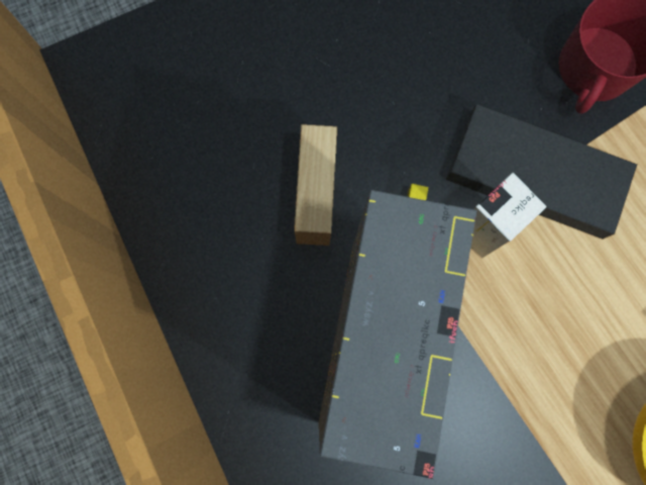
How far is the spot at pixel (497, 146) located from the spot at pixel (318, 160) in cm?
18
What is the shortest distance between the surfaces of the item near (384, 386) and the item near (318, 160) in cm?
2
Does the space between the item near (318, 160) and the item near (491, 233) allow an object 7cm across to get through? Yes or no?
Yes
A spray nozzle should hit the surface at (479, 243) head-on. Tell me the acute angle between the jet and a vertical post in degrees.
90
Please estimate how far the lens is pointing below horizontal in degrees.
80
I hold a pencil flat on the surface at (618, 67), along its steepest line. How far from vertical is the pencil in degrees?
90
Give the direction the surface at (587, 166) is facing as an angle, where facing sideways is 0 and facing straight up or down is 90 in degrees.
90
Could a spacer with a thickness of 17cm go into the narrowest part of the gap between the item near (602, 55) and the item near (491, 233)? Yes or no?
No
